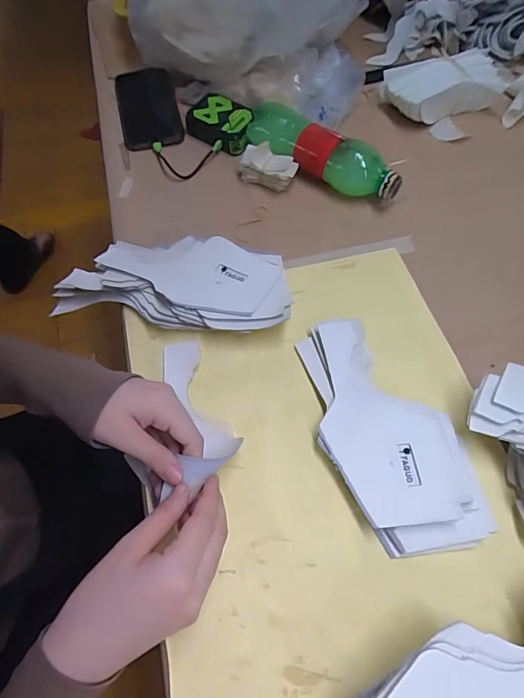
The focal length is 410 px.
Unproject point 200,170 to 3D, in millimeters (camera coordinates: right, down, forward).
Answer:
(-79, -229, 532)

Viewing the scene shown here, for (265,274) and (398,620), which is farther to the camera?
(265,274)

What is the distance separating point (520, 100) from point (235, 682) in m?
0.724

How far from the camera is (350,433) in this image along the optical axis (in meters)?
0.360

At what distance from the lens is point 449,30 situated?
2.003 ft

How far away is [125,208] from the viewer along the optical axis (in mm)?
512

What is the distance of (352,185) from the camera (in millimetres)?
503

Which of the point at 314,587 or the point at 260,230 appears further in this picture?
the point at 260,230

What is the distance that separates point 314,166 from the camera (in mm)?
507

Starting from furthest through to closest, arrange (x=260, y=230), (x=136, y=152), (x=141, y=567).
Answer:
1. (x=136, y=152)
2. (x=260, y=230)
3. (x=141, y=567)

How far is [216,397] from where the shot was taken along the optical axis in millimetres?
395

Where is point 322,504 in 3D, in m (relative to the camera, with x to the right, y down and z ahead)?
(0.051, 0.132, 0.350)

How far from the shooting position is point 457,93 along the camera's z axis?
539 millimetres

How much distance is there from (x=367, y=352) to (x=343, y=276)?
0.338 feet

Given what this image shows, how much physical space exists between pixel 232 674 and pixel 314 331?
11.30 inches

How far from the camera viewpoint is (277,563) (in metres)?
0.333

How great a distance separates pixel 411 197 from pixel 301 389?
0.320m

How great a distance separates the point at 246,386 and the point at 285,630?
20.0cm

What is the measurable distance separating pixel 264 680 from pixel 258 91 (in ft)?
2.107

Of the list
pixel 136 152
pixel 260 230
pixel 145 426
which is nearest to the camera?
pixel 145 426

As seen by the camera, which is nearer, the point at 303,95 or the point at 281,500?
the point at 281,500

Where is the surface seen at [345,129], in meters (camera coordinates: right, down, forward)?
(0.109, -0.284, 0.536)

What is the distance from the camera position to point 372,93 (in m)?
0.601
